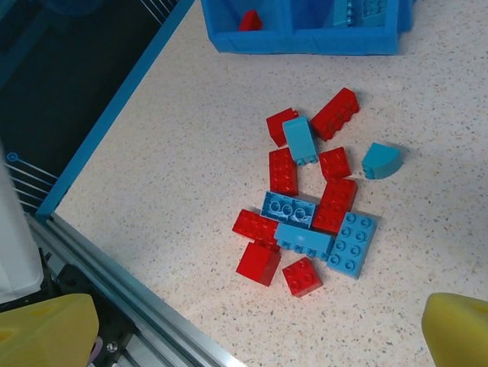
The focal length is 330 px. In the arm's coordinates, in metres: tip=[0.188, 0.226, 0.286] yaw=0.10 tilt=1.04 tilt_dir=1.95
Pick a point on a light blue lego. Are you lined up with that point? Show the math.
Light blue lego: pixel (350, 247)
Going straight down, the gripper lands at: (384, 352)
Gap right in the picture ≈ -0.012 m
Gap up in the picture ≈ 0.099 m
Picture right, in the arm's axes = (cos(yaw), sin(yaw)) = (cos(0.10), sin(0.10)) = (0.995, 0.100)
Picture up, in the arm's axes = (-sin(yaw), cos(yaw)) = (-0.100, 0.995)
Move = gap right × picture right + gap up × picture up = -0.012 × (0.995, 0.100) + 0.099 × (-0.100, 0.995) = (-0.022, 0.097) m
Goal = tip + move = (0.188, 0.226) + (-0.022, 0.097) = (0.166, 0.323) m
Length of the move = √((-0.022)² + 0.097²) = 0.099 m
Lined up (within 0.02 m)? 0.099 ≥ 0.02, so no
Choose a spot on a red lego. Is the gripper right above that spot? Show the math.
Red lego: pixel (343, 106)
Going straight down, the gripper lands at: (384, 352)
Gap right in the picture ≈ 0.008 m (measured in the arm's xy plane; from this camera angle, the point appears left of the landing spot)
Gap up in the picture ≈ 0.274 m
Picture right, in the arm's axes = (cos(yaw), sin(yaw)) = (cos(0.10), sin(0.10)) = (0.995, 0.100)
Picture up, in the arm's axes = (-sin(yaw), cos(yaw)) = (-0.100, 0.995)
Move = gap right × picture right + gap up × picture up = 0.008 × (0.995, 0.100) + 0.274 × (-0.100, 0.995) = (-0.019, 0.273) m
Goal = tip + move = (0.188, 0.226) + (-0.019, 0.273) = (0.169, 0.499) m
Length of the move = √((-0.019)² + 0.273²) = 0.274 m
Lined up (within 0.02 m)? 0.274 ≥ 0.02, so no
